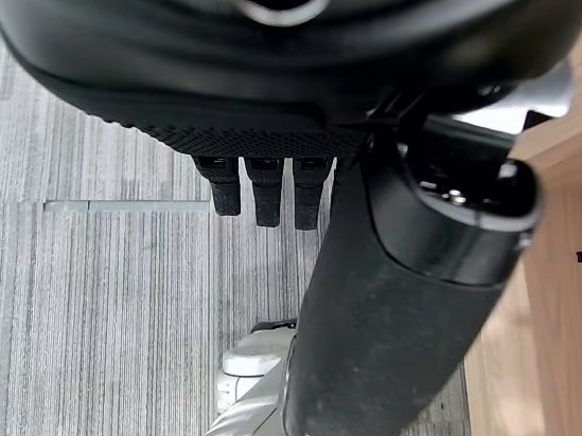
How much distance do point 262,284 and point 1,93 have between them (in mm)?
717

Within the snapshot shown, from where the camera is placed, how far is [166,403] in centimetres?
62.5

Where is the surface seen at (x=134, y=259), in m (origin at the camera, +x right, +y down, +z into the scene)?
(-0.321, 0.086, 0.670)

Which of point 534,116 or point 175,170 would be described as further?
point 175,170

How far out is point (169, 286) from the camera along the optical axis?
66.5 cm

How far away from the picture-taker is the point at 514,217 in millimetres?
52

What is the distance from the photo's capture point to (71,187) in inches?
27.22

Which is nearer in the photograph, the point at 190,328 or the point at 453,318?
the point at 453,318

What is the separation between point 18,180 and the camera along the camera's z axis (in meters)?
0.688

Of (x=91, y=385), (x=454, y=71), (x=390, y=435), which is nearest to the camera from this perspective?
(x=454, y=71)

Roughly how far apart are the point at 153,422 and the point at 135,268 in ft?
0.963

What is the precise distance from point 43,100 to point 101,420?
0.679m

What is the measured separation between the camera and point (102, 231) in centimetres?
67.7

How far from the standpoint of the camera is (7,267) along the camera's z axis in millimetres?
652

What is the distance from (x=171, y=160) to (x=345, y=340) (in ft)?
2.362

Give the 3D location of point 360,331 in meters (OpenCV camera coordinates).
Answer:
(0.015, 0.024, 0.067)

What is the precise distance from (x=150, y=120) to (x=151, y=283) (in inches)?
26.17

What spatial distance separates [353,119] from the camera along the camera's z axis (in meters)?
0.062

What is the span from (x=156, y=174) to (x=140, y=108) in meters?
0.700

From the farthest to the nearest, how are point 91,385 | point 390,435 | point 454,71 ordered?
point 91,385 > point 390,435 > point 454,71

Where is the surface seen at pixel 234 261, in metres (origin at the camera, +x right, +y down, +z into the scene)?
(-0.118, 0.093, 0.683)

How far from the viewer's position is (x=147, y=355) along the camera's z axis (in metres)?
0.638
